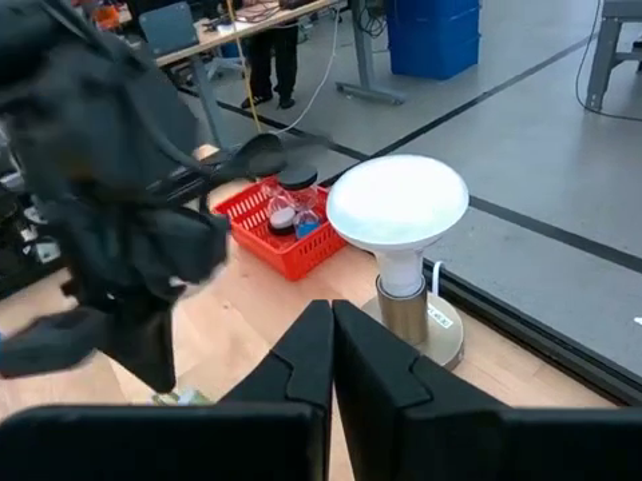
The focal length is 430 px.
Am I right that pixel (446, 43) is closer to the camera than pixel (35, 64), or not?
Answer: no
Tell me which of pixel (408, 461) and pixel (356, 235) is more distant from the lens.
Answer: pixel (356, 235)
What's the z-distance of pixel (523, 72) from the camera in meters?
Answer: 3.02
